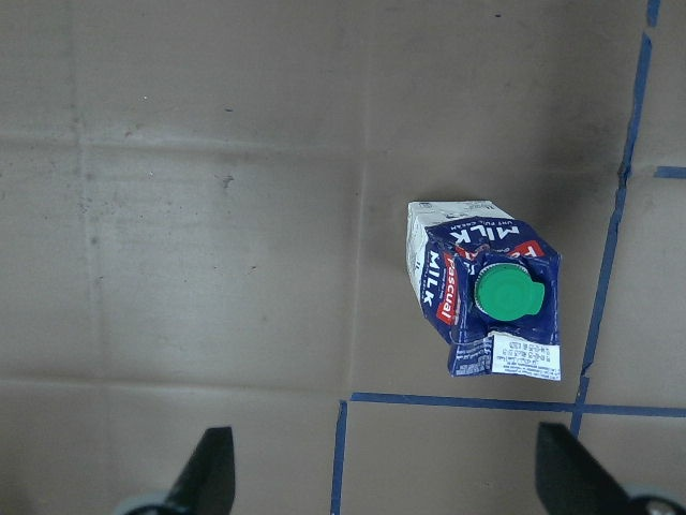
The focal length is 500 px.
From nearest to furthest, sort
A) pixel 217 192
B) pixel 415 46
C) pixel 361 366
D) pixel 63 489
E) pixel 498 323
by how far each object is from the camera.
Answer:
pixel 498 323 → pixel 415 46 → pixel 217 192 → pixel 361 366 → pixel 63 489

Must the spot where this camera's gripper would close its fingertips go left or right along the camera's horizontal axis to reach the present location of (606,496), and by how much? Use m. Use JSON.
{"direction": "right", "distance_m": 0.046}

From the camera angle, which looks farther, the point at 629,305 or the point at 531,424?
the point at 531,424

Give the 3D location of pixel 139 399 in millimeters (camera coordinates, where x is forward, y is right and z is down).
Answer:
(504, -208, 144)

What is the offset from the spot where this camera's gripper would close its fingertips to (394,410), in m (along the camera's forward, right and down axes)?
(0.343, 0.038, 0.096)

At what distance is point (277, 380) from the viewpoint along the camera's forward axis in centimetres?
49.6

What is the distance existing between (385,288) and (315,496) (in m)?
0.242

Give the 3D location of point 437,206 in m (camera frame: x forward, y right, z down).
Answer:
(0.429, 0.080, -0.044)

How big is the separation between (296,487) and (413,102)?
1.326 ft

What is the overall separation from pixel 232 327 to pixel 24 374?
0.219 meters

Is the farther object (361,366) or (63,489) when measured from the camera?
(63,489)

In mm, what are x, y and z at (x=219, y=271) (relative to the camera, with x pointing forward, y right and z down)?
(469, -119, 14)

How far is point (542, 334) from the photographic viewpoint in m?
0.281

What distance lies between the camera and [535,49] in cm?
41.9

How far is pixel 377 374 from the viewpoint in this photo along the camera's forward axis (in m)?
0.494

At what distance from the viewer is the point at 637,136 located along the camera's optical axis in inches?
17.16

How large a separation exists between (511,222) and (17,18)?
43.5 centimetres

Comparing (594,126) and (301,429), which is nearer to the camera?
(594,126)

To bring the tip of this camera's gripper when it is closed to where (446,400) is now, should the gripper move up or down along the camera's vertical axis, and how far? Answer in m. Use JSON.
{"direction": "down", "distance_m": 0.086}

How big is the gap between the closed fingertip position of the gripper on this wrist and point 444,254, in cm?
16.9

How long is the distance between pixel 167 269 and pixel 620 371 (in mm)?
450

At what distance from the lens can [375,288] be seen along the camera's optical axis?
1.548 feet

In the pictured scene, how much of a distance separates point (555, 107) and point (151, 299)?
1.336 ft

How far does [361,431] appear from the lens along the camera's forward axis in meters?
0.509

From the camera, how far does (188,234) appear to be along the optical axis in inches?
18.16

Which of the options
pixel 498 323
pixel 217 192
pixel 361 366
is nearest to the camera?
pixel 498 323

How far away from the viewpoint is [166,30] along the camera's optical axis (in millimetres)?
418
